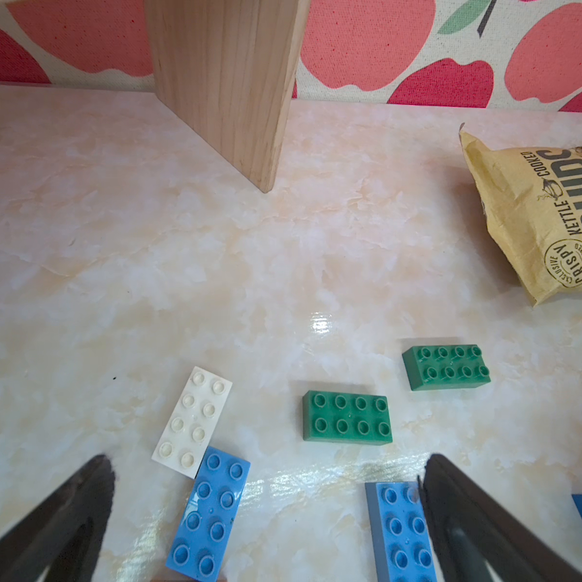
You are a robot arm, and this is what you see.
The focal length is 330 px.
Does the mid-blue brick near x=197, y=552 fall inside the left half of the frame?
yes
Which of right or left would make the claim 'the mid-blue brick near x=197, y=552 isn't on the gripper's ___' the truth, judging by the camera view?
right
